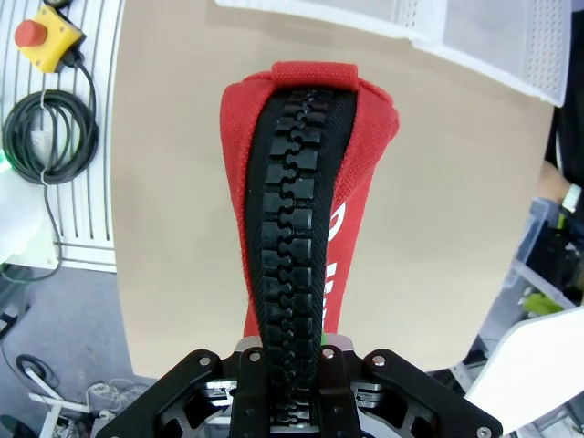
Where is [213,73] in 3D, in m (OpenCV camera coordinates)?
(-0.079, -0.153, 0.304)

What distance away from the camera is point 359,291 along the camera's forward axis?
43.8cm

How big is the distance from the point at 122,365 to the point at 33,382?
788 mm

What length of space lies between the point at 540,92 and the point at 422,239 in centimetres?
24.8

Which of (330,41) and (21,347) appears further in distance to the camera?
(21,347)

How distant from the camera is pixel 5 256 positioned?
1.226 ft

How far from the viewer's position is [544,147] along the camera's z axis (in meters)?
0.40

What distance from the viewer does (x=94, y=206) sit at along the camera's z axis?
1.508ft

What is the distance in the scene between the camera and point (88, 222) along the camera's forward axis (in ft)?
1.53

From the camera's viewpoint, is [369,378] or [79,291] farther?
[79,291]

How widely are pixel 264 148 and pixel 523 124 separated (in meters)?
0.47

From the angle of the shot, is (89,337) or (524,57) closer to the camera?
(524,57)

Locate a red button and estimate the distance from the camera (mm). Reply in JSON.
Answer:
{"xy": [41, 36], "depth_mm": 290}

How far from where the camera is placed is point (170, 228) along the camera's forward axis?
36.1 cm

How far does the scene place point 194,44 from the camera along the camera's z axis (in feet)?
0.95

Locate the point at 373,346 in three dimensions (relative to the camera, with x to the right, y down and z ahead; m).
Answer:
(0.128, 0.190, 0.487)

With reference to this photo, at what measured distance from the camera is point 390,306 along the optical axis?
45.9 centimetres

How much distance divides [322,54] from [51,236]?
49.3cm

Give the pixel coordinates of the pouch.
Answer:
(351,229)
